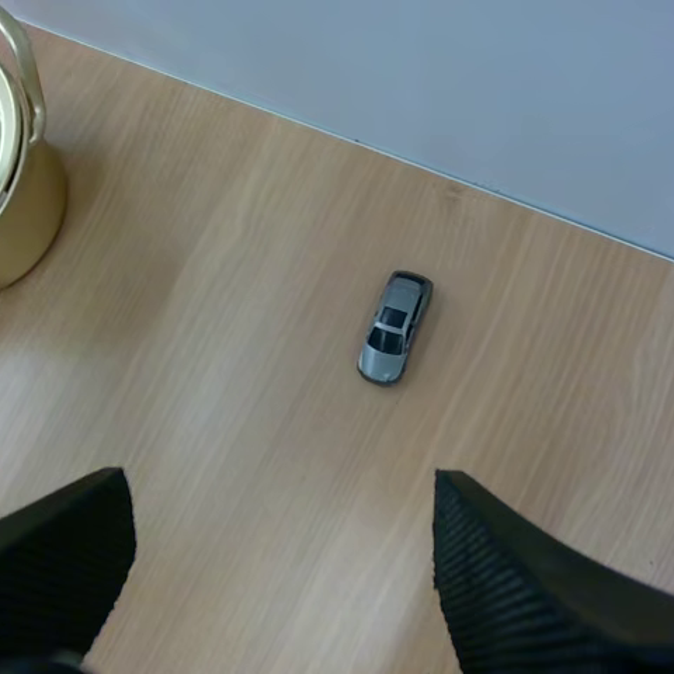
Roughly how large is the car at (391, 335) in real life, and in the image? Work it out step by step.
Physical size ≈ 6.6 cm
Opposite edges: (374, 383), (414, 273)
Size in pixels = sqrt((414 - 374)^2 + (383 - 273)^2) = 117 px
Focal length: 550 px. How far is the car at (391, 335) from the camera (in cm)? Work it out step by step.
Distance from the camera = focal length * physical size / size in pixels = 550 * 6.6 / 117 = 31.0 cm
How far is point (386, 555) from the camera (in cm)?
29.5
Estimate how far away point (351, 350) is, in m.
0.322
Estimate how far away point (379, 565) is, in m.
0.294
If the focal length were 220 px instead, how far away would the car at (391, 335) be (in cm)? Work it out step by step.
Distance from the camera = focal length * physical size / size in pixels = 220 * 6.6 / 117 = 12.4 cm
